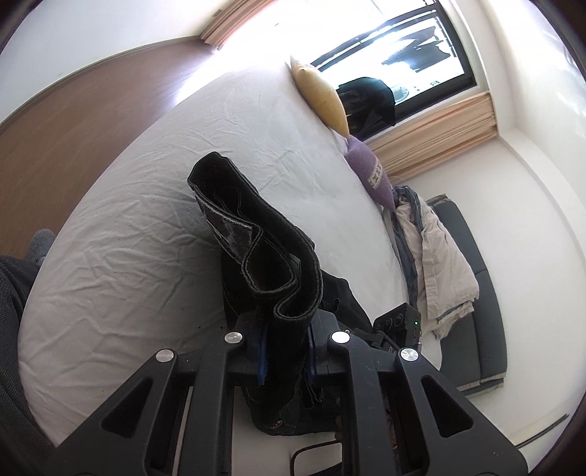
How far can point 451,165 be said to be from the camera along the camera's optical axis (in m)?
2.506

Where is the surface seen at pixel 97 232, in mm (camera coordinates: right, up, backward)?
(-180, 5, -159)

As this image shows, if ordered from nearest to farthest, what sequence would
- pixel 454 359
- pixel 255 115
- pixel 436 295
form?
pixel 255 115 < pixel 436 295 < pixel 454 359

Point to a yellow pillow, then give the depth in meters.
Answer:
(322, 95), 0.853 meters

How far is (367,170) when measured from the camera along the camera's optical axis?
3.573 feet

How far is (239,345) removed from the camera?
2.96 inches

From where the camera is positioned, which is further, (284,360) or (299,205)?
(299,205)

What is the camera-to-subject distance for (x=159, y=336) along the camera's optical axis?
174mm

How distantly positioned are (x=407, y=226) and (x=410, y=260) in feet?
0.633

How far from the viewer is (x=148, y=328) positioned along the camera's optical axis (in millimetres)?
169

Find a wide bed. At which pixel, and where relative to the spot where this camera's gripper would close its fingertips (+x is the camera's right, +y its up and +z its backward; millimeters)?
(146, 227), offset (-149, 46, -77)

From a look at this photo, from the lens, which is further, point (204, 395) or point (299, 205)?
point (299, 205)

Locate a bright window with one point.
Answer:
[399, 48]

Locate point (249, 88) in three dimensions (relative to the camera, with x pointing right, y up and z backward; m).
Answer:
(-0.107, 0.423, -0.535)

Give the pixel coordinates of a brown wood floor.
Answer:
(73,121)

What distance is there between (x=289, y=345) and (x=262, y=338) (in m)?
0.014

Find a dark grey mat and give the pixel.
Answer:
(490, 323)

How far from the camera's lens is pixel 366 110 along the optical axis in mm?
1960

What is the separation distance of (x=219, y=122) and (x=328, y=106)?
70.9cm

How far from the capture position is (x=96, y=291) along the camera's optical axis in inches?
5.61

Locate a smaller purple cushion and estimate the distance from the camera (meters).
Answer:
(370, 171), 1.097 meters

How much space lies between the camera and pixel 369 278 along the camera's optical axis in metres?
0.711

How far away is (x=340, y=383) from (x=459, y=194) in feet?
10.116
